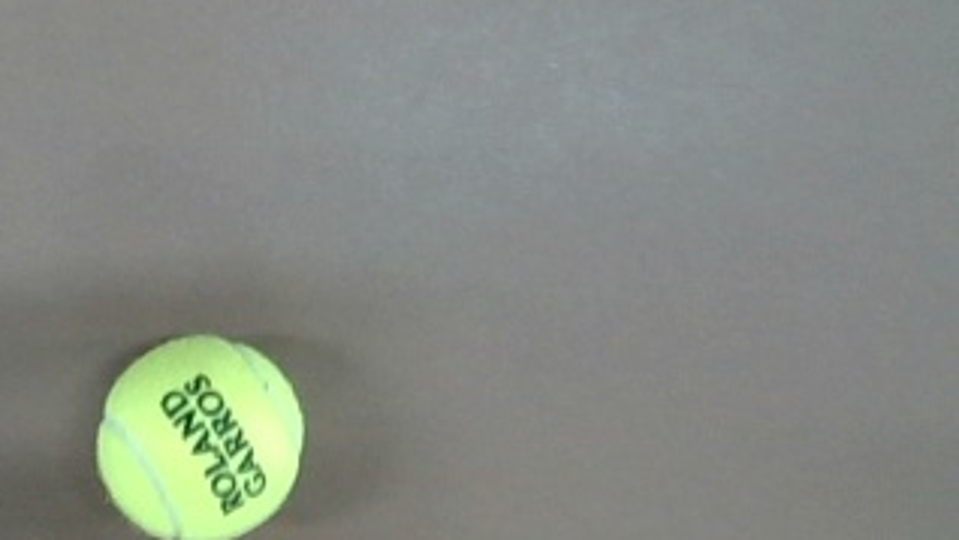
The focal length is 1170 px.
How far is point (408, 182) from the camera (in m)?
0.415
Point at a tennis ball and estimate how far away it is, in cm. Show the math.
Pixel: (200, 441)
Edges: (102, 416), (295, 464)
Size in pixels = √((295 − 102)² + (464 − 416)²) = 199 px
True size ≈ 6.4 cm
Distance = focal length × true size ÷ size in pixels = 1170 × 6.4 ÷ 199 = 37.6 cm
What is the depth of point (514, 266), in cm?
41.6
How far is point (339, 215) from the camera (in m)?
0.415
